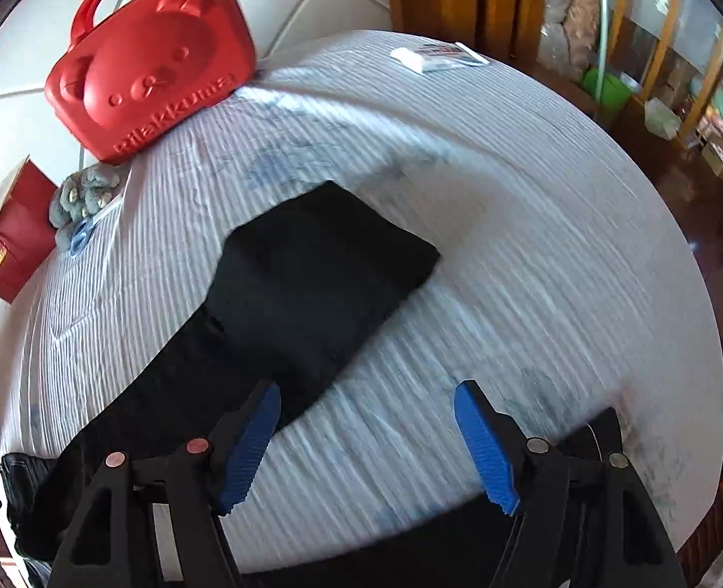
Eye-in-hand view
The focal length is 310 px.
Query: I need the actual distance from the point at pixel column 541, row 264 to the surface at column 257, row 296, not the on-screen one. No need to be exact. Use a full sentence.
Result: The actual distance between the point at pixel column 541, row 264 and the surface at column 257, row 296 is close to 20cm.
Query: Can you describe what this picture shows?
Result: Two black grippers with blue pads reach over a pale, cloth-like surface with dark fabric on it, with a red case bearing a bear face and a small grey plush toy near the edge.
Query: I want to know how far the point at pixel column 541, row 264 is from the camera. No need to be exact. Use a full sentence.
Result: In camera coordinates, the point at pixel column 541, row 264 has a depth of 20cm.
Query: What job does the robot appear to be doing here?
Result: Handling or folding dark fabric
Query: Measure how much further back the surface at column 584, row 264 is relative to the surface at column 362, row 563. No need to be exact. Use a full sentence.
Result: In this image, the surface at column 584, row 264 is behind the surface at column 362, row 563 by roughly 6cm.
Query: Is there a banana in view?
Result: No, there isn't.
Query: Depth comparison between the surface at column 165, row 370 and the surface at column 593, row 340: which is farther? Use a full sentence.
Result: From the camera's viewpoint, the farther of the surface at column 165, row 370 and the surface at column 593, row 340 is the surface at column 165, row 370.
